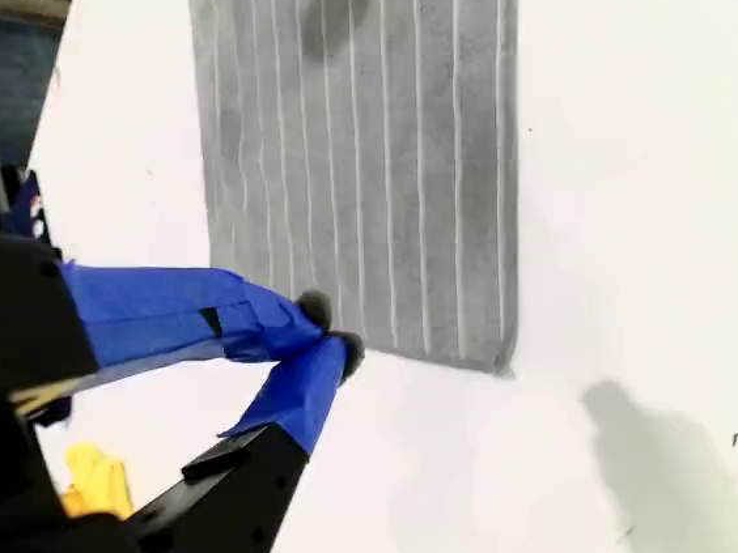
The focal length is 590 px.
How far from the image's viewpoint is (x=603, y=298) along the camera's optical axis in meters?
0.24

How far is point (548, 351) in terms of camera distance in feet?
0.86

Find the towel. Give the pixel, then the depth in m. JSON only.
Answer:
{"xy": [363, 153], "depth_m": 0.338}

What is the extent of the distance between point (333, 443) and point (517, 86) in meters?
0.24

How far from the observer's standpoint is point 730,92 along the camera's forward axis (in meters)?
0.20

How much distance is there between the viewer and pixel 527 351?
0.888 ft

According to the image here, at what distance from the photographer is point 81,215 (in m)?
0.71

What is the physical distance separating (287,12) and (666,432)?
32.1 cm

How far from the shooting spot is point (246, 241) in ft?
1.45

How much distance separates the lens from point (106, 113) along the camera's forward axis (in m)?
0.63

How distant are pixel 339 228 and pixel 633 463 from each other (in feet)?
0.67

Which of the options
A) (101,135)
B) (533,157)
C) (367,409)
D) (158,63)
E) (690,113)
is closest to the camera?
(690,113)

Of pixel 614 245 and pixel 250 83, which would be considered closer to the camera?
pixel 614 245

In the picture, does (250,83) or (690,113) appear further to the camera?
(250,83)

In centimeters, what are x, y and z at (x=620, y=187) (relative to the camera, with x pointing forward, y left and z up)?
(23.4, -10.0, 3.5)

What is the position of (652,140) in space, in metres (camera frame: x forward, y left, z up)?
(0.225, -0.108, 0.052)

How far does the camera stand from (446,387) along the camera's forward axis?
0.31m

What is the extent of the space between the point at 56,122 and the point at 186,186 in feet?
1.17
